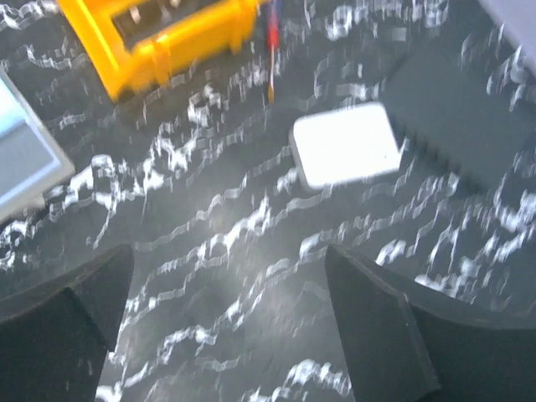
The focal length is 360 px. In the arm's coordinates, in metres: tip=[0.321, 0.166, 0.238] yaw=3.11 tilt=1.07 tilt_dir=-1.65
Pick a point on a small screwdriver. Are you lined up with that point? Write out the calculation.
Small screwdriver: at (273, 54)
Where the gripper would land, going straight down: (207, 267)
Error right in the picture: about 0.070 m
Error up in the picture: about 0.229 m
Picture right, in the arm's axes = (cos(yaw), sin(yaw)) = (cos(3.11), sin(3.11)) = (-1.000, 0.032)
Picture up, in the arm's axes = (-sin(yaw), cos(yaw)) = (-0.032, -1.000)
Move = error right * picture right + error up * picture up = 0.070 * (-1.000, 0.032) + 0.229 * (-0.032, -1.000) = (-0.077, -0.227) m
New position = tip + move = (0.321, 0.166) + (-0.077, -0.227) = (0.244, -0.061) m
Length of the move = sqrt((-0.077)^2 + (-0.227)^2) = 0.240 m
Lined up (within 0.02 m)? 0.240 >= 0.02, so no
